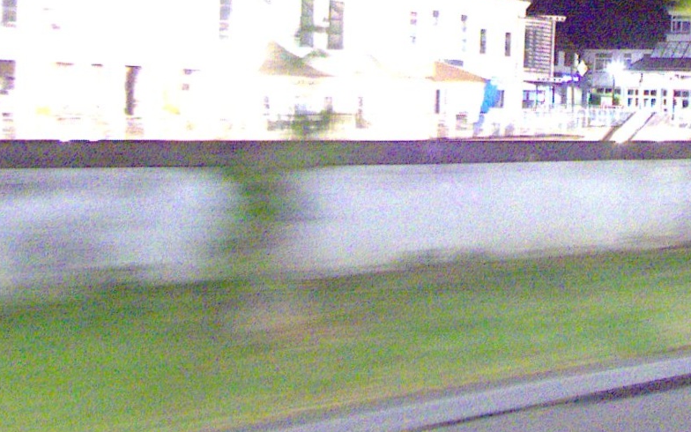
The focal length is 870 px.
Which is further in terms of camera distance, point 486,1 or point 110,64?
point 486,1

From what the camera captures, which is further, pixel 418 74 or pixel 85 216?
pixel 418 74

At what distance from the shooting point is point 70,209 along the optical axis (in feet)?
20.8

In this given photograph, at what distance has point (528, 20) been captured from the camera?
49.4m

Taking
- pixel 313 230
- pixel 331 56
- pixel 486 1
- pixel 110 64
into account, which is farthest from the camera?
pixel 486 1

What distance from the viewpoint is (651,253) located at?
7773 mm

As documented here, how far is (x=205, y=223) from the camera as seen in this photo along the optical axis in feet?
22.2

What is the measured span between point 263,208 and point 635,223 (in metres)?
5.04

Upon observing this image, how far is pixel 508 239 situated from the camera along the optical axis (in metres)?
8.01

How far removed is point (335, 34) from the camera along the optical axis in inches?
211

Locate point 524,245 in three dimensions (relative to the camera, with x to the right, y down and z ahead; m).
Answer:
(1.63, 0.26, 7.82)

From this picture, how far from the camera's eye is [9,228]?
6187 millimetres

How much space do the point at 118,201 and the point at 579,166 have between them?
4363 millimetres

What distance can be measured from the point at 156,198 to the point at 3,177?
3.34ft

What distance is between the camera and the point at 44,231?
6.28 m

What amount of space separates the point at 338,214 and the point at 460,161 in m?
1.26

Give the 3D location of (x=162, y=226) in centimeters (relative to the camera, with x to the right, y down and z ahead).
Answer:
(-132, 5, 664)

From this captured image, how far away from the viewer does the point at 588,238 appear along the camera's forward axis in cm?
834

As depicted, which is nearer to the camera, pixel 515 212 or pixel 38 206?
pixel 38 206

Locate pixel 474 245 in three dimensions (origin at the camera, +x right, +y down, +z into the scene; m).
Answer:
(1.16, 0.25, 7.79)

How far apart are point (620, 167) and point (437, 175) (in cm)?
224

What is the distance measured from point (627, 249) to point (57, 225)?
15.4 feet

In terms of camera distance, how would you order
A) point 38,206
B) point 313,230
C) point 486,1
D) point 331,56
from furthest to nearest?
point 486,1 → point 313,230 → point 38,206 → point 331,56
